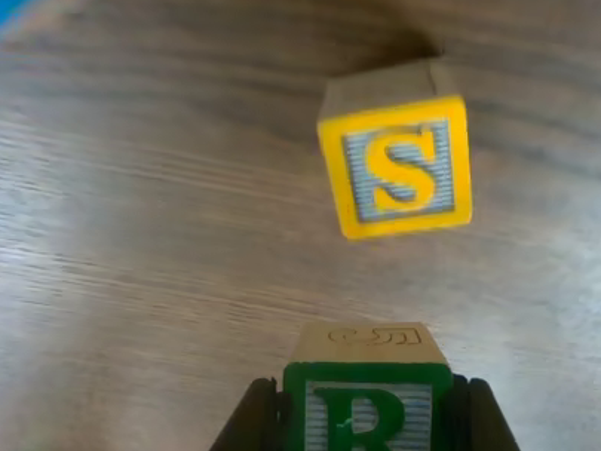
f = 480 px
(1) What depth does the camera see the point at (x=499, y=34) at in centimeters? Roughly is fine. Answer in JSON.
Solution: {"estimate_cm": 11}
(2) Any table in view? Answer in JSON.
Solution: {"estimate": true}
